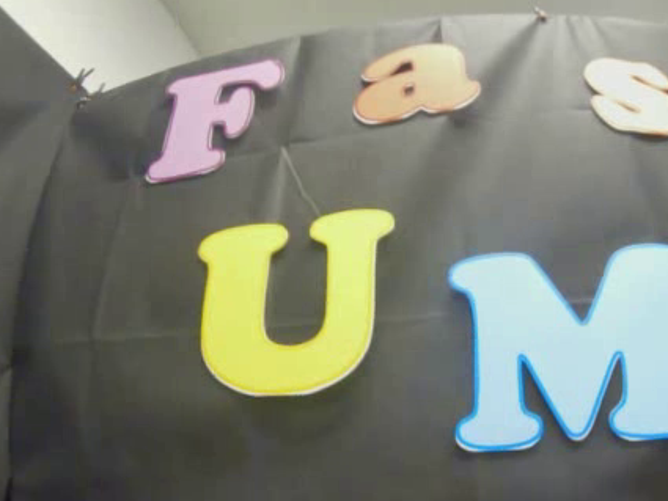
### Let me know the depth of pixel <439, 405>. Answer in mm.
575 mm

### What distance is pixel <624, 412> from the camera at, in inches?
20.1 in

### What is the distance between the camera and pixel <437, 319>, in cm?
62.0 cm

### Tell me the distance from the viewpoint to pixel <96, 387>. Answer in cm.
67.7 cm

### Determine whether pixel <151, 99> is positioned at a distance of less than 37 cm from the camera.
No

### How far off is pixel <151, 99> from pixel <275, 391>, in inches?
26.9 in

